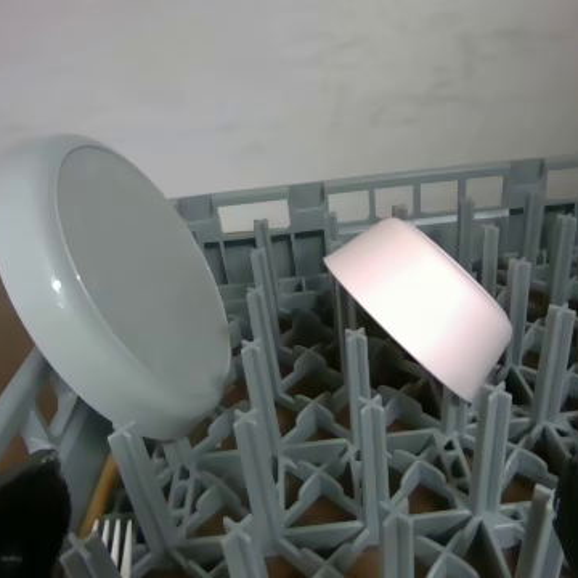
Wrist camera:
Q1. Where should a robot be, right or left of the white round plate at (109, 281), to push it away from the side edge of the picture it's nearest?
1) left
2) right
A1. 1

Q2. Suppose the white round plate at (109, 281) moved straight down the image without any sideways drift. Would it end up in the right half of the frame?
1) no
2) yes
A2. 1

